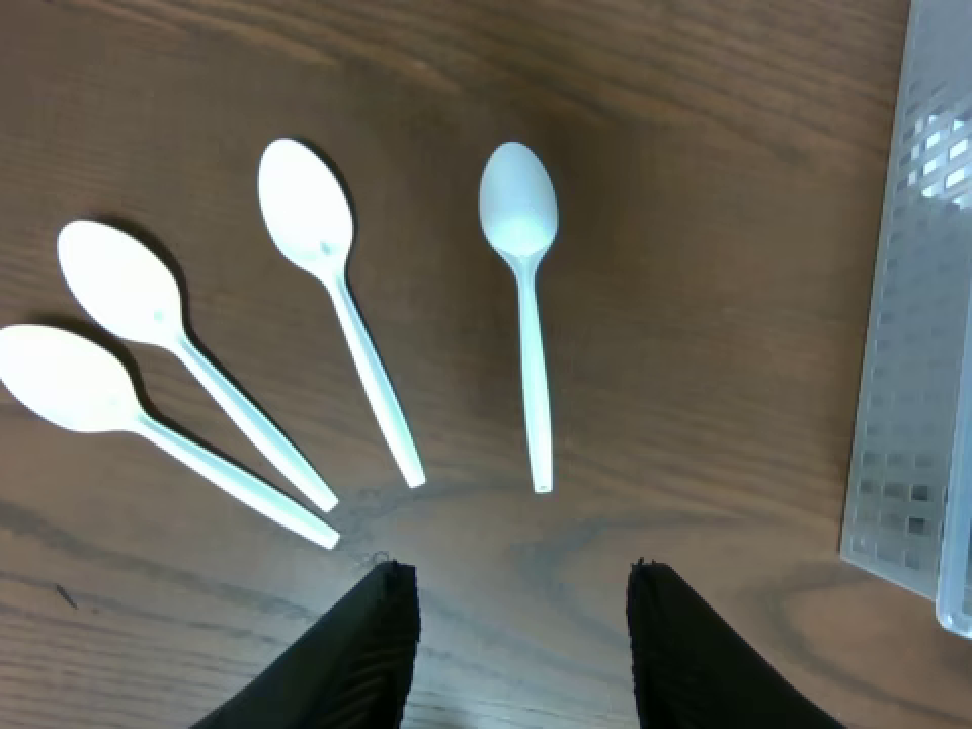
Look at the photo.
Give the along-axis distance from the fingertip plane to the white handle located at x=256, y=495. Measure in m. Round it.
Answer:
0.17 metres
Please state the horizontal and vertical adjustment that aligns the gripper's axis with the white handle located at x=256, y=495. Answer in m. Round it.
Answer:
left: 0.12 metres and down: 0.11 metres
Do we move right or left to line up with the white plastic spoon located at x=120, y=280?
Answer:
left
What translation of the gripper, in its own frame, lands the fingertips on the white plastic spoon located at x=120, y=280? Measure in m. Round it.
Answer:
left: 0.18 metres, down: 0.02 metres and forward: 0.21 metres
